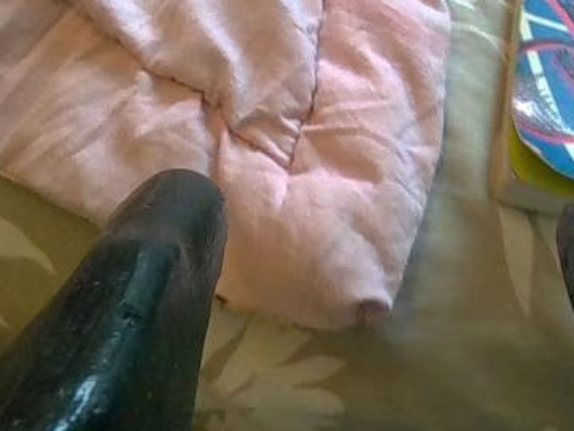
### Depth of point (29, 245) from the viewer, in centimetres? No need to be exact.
22cm

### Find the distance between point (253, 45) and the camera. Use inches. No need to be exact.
8in

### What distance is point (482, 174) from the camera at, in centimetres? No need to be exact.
21cm

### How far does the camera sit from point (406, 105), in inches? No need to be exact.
8in

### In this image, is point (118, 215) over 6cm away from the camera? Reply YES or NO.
YES

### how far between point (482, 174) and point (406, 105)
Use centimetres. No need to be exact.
4cm

